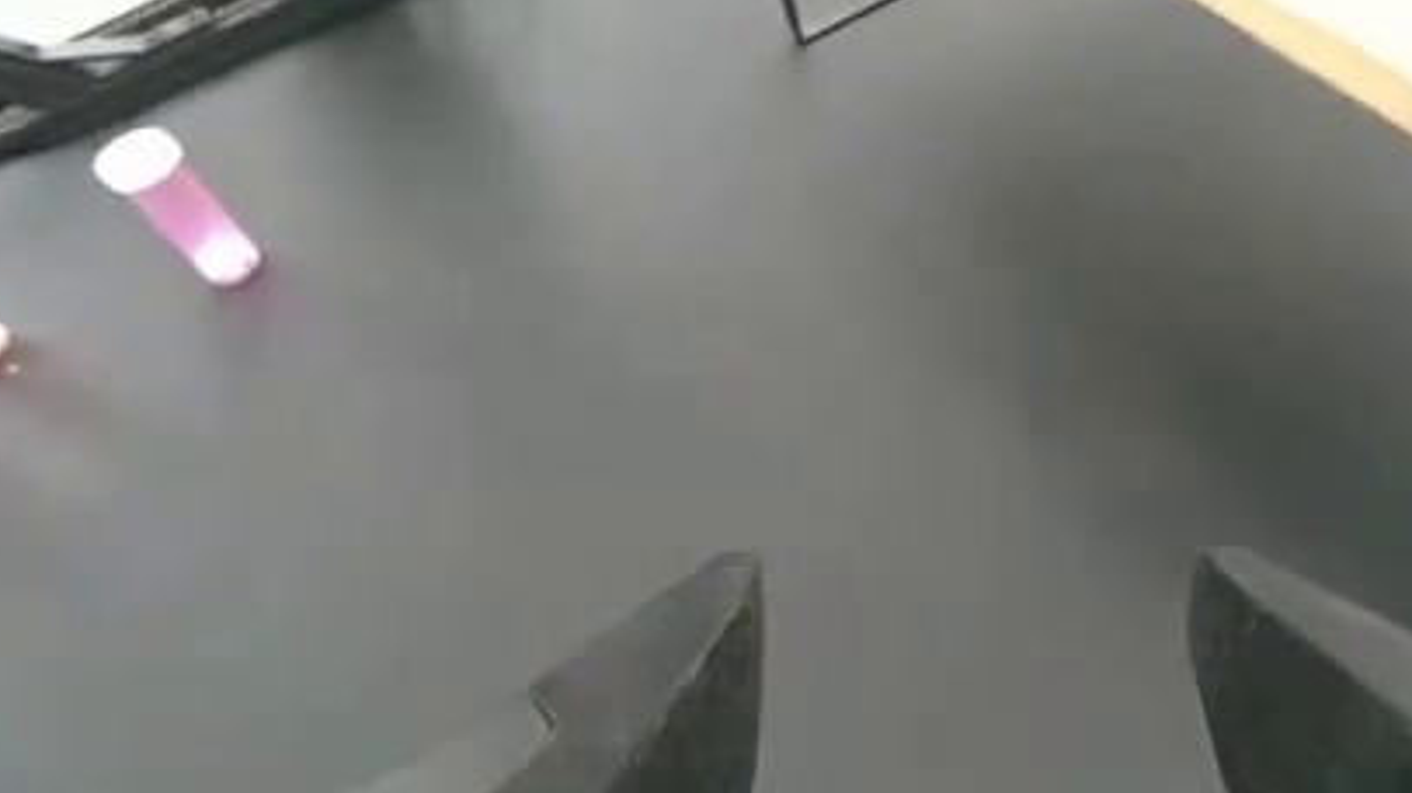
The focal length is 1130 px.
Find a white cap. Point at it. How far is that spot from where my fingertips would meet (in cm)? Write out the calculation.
Where the fingertips would meet: at (977, 591), depth ≈ 10.9 cm
White cap: at (140, 154), depth ≈ 42.3 cm
Ahead = object depth − fingertip depth = 42.3 − 10.9 = 31.4 cm
Right of the fingertips ≈ -28.6 cm
Down from the fingertips ≈ -11.1 cm
Distance = √(ahead² + right² + down²) = √(31.4² + (-28.6)² + (-11.1)²) = 43.9 cm
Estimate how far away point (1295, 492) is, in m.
0.306
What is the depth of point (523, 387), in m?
0.391
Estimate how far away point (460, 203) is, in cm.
46.5
